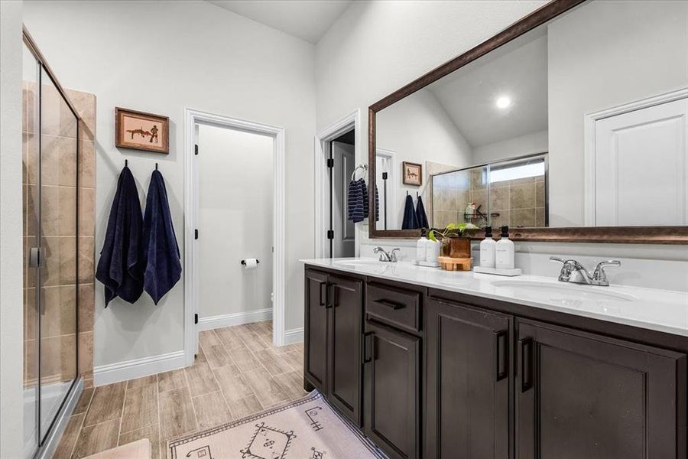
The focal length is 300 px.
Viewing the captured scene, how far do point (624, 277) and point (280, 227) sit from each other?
248 centimetres

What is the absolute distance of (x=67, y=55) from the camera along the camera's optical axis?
2.12 metres

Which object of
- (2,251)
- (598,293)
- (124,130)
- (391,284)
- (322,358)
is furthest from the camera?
(124,130)

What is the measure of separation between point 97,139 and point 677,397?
3.11 m

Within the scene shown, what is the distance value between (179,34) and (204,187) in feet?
4.76

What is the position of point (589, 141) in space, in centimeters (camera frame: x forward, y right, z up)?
(119, 97, 35)

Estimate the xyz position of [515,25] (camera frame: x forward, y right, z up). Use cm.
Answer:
(143, 81, 97)

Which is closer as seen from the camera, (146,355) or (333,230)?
(146,355)

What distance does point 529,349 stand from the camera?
0.86 m

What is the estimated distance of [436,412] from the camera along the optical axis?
1132 millimetres

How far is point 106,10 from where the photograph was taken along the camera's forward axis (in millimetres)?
2244

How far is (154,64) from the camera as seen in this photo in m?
2.42

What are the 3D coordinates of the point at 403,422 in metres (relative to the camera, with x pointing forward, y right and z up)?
(1.27, 0.25, -0.81)

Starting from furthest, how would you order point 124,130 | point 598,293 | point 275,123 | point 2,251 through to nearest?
1. point 275,123
2. point 124,130
3. point 598,293
4. point 2,251

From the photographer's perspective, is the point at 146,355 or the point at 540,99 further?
the point at 146,355

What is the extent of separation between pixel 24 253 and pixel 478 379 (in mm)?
1841

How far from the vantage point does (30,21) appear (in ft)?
6.60

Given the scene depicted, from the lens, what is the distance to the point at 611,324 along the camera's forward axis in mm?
715

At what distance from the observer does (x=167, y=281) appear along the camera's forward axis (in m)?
2.31

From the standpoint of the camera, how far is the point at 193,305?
2547mm

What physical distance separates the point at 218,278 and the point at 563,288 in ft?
10.7

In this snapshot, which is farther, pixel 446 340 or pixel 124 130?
pixel 124 130

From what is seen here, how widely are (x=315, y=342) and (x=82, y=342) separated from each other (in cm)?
168
